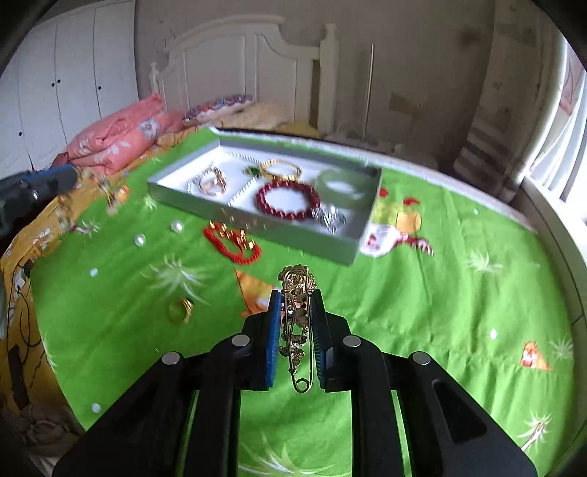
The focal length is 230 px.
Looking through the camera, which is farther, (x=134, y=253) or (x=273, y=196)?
(x=273, y=196)

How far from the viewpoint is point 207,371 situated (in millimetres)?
60

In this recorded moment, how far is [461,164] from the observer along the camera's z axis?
1.963 feet

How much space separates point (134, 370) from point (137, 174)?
0.364 meters

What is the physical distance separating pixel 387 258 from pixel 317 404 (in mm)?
150

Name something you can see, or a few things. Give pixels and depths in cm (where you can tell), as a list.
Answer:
- gold ring [179, 311]
- long pin [297, 282]: 12.8 cm
- green cloth [422, 293]: 17.8 cm

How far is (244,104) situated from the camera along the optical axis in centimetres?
92.3

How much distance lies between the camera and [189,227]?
239mm

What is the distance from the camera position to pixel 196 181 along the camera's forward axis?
308 millimetres

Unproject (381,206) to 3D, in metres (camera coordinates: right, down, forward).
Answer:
(0.111, -0.048, 0.276)

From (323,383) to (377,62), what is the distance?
3.721 feet

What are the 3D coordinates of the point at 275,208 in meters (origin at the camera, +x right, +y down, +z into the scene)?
(-0.023, -0.041, 0.263)

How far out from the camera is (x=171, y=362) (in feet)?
0.203

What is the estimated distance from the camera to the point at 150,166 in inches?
14.54

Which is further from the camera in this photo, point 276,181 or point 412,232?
point 276,181

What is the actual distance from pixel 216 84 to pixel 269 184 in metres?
1.306

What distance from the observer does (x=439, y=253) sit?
0.705 feet

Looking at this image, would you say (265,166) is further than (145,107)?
No
